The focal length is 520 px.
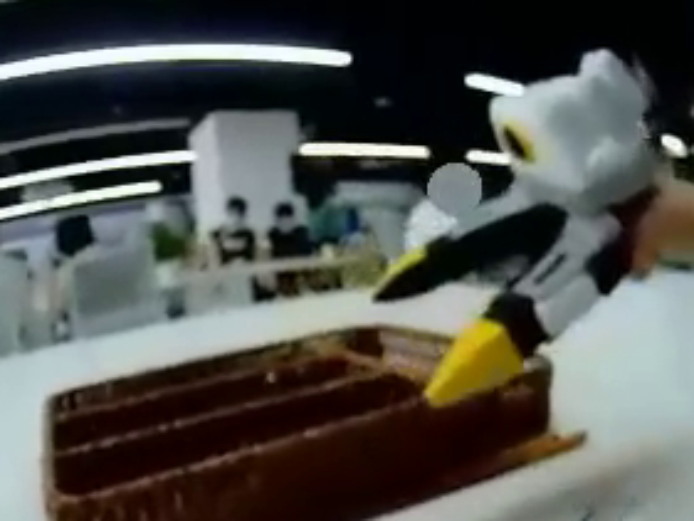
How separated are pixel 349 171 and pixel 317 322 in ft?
11.88

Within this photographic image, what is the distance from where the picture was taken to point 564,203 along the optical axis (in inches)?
10.53

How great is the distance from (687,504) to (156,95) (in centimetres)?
452.9

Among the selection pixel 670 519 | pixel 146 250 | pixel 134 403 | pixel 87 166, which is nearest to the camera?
pixel 670 519

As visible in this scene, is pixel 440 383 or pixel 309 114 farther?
pixel 309 114

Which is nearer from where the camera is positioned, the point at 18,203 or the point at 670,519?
the point at 670,519

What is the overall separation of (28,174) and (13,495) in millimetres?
4652

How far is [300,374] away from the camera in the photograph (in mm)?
435

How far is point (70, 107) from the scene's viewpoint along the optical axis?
387.6 cm

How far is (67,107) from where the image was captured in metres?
3.87

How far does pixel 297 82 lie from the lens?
14.053 ft

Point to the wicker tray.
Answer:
(267, 443)

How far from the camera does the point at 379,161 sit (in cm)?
452.0

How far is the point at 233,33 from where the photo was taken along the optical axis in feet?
11.11

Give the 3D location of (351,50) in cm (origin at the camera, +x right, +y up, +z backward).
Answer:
(5.5, 162.6, -379.8)

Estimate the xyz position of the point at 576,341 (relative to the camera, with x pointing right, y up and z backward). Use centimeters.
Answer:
(29.1, -8.9, -61.7)

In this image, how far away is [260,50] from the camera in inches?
136.80

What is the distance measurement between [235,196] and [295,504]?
3.98m
